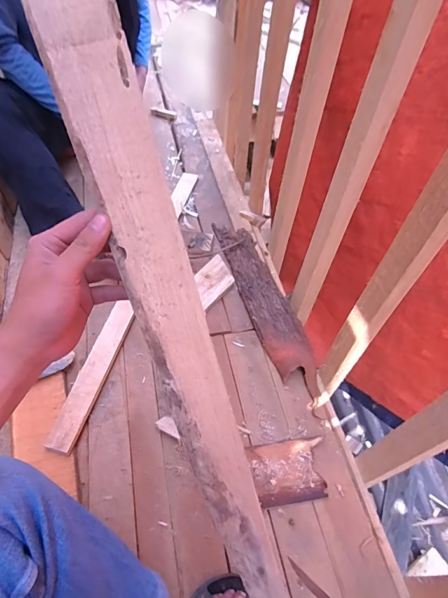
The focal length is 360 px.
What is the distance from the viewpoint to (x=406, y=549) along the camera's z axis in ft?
3.143

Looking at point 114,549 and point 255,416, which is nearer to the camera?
point 114,549

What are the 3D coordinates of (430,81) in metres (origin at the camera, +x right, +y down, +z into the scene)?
(0.401, -0.417, 0.853)

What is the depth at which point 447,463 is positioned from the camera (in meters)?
1.037

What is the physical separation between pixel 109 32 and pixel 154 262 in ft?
0.506

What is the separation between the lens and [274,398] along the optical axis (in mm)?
761

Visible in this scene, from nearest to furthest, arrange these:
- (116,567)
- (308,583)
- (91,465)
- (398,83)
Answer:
1. (116,567)
2. (308,583)
3. (398,83)
4. (91,465)

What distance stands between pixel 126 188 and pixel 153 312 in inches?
3.92

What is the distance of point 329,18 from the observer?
2.240ft

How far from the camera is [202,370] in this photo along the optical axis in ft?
1.101

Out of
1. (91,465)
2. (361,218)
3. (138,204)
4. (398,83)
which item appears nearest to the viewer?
(138,204)

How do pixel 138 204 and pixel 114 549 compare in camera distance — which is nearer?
pixel 138 204

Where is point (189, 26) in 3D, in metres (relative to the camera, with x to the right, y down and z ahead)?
(-0.211, -1.417, 2.182)

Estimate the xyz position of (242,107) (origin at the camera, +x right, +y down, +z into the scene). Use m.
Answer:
(0.039, -0.536, 1.168)

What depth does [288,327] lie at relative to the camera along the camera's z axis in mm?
835

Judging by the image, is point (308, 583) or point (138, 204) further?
point (308, 583)

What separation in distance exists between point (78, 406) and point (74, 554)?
0.401m

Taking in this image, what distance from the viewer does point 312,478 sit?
653 mm

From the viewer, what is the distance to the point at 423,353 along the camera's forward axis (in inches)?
42.57

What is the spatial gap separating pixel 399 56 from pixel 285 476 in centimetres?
65.2

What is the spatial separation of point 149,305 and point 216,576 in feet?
1.681

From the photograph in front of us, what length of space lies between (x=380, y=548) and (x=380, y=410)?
2.117ft

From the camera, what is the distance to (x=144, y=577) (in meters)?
0.415
